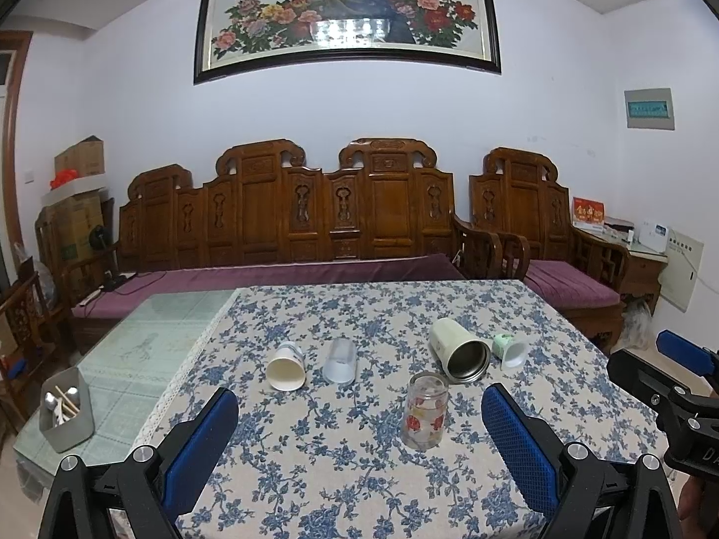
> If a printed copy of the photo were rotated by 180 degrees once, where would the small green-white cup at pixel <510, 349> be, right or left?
left
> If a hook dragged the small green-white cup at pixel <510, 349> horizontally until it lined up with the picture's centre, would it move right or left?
left
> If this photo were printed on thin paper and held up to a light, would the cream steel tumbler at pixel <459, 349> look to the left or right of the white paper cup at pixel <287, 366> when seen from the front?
right
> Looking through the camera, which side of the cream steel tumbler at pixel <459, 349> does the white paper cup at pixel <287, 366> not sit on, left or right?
right
